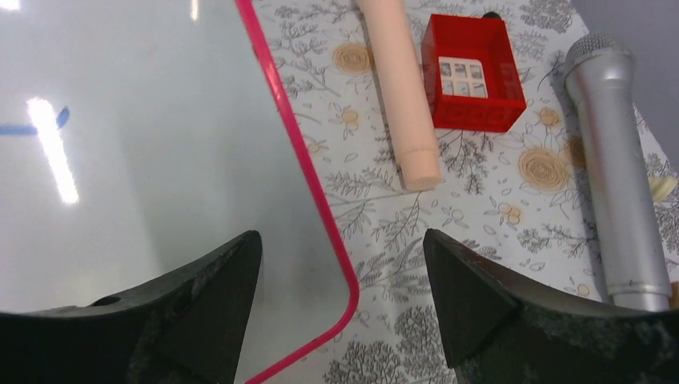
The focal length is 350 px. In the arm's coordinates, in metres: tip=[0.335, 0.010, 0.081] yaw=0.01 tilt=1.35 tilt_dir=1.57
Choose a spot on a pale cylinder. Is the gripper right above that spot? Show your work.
Pale cylinder: at (399, 76)
Going straight down, the gripper lands at: (334, 281)
Offset right in the picture ≈ 0.047 m
Offset up in the picture ≈ 0.151 m
Picture right, in the arm's axes = (cos(yaw), sin(yaw)) = (cos(0.01), sin(0.01)) = (1.000, 0.010)
Picture up, in the arm's axes = (-sin(yaw), cos(yaw)) = (-0.010, 1.000)
Move = offset right * picture right + offset up * picture up = 0.047 * (1.000, 0.010) + 0.151 * (-0.010, 1.000) = (0.045, 0.151) m
New position = tip + move = (0.335, 0.010) + (0.045, 0.151) = (0.380, 0.161) m
Distance to move = sqrt(0.045^2 + 0.151^2) = 0.158 m
Lined up (within 0.02 m)? 0.158 >= 0.02, so no
